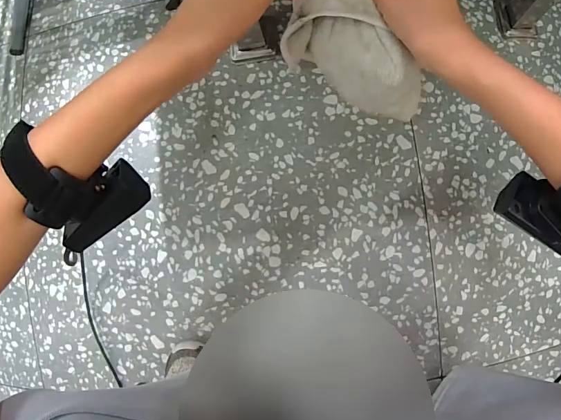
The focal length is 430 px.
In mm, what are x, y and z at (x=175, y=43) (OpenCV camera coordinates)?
(-56, -87, 208)

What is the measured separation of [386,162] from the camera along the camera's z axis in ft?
1.79

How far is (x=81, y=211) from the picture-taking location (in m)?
0.24

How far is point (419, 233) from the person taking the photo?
0.54 m

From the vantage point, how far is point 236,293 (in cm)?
55.6

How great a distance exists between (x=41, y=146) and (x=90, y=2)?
53.4 cm

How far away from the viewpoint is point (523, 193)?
24.3cm

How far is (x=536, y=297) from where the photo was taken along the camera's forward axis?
517 millimetres

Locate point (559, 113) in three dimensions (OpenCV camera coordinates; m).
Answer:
(0.154, -0.050, 0.193)

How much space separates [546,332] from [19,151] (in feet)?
2.12

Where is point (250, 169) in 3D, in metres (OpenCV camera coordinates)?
(-0.039, -0.053, 0.559)

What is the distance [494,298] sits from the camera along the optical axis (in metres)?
0.52

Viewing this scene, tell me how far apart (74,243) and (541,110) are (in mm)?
306

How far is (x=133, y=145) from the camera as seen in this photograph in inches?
22.77

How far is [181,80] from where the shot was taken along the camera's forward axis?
22.3 centimetres
